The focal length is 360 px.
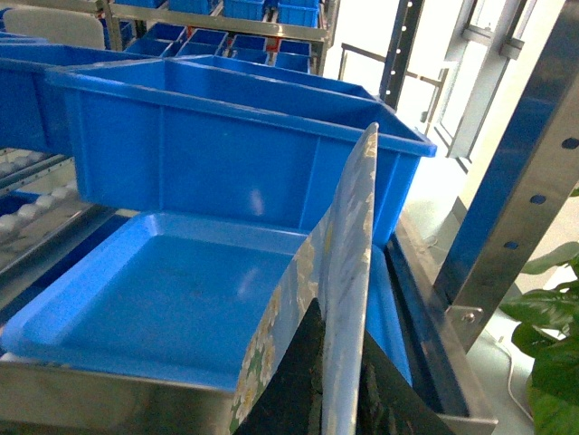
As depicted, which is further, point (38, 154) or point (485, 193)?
point (38, 154)

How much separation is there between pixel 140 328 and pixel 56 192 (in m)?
0.343

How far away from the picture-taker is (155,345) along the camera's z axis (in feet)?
1.009

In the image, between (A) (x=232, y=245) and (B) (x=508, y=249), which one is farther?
(A) (x=232, y=245)

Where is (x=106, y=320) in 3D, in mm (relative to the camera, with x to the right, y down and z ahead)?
(-171, 86, 322)

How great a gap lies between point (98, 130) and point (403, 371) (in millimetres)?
416

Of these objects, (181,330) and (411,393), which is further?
(181,330)

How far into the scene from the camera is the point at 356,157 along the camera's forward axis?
108 mm

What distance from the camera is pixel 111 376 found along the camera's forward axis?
252 mm

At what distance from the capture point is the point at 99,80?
39.4 cm

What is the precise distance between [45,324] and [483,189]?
41.7 centimetres

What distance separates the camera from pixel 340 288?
8.1 cm

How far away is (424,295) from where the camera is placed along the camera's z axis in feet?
1.293

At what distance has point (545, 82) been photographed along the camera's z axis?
287 millimetres

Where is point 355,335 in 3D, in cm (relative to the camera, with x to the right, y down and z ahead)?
(1.2, 2.2, 7.3)

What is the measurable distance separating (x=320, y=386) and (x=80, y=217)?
0.475m

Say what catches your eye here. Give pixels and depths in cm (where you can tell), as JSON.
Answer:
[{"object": "glossy blue tray", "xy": [163, 299], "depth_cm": 35.5}, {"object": "floral bag", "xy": [339, 264], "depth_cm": 8.6}, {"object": "ribbed blue bin", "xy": [209, 153]}]

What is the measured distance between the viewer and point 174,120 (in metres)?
0.409
